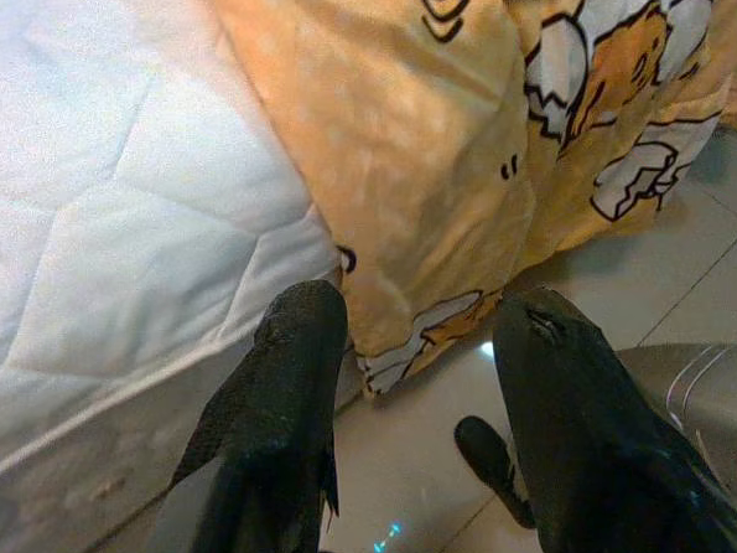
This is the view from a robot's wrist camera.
Query: Identify whichever of point <649, 42> and the tiled floor at <671, 295> lies farther from the camera.
Result: tiled floor at <671, 295>
Query: If I'm looking through this camera, how far away is point <77, 160>, in cm?
Result: 29.0
Query: Work out how far point <608, 228> is from the camera's viewpoint. Use cm.
Result: 74.7
Query: Is distance camera to point <476, 507> smaller than 50 cm? Write 1 for yes and 0 for no.
Result: 0
Query: What distance separates point <125, 388> from the camera, in cm?
Result: 31.6
Query: Has point <177, 109> got more than 40 cm of space between it and the camera? Write 1 for yes and 0 for no.
Result: 0
Query: Find the distance between point <344, 129> and the camera. Use cm.
Result: 32.6
